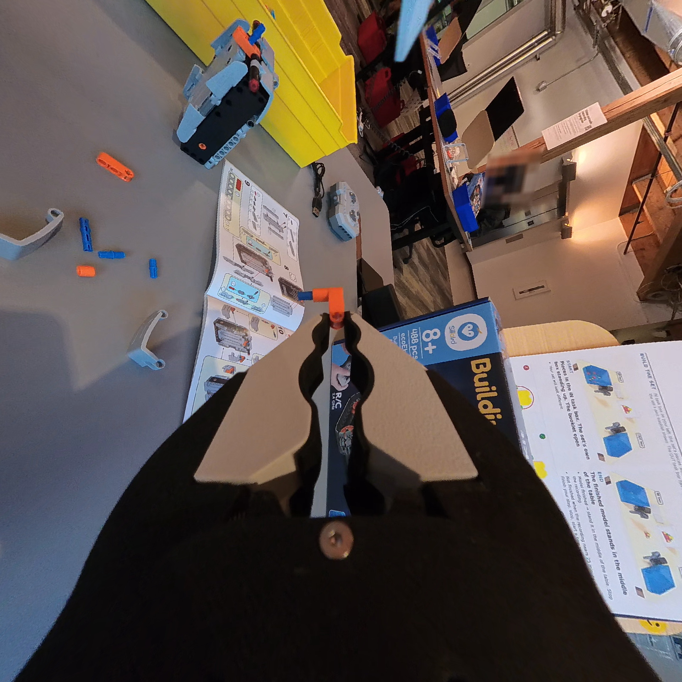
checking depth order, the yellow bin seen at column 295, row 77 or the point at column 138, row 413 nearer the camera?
point at column 138, row 413
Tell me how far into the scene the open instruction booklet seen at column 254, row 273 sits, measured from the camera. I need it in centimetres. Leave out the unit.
31.7
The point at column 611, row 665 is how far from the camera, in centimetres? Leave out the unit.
4.0
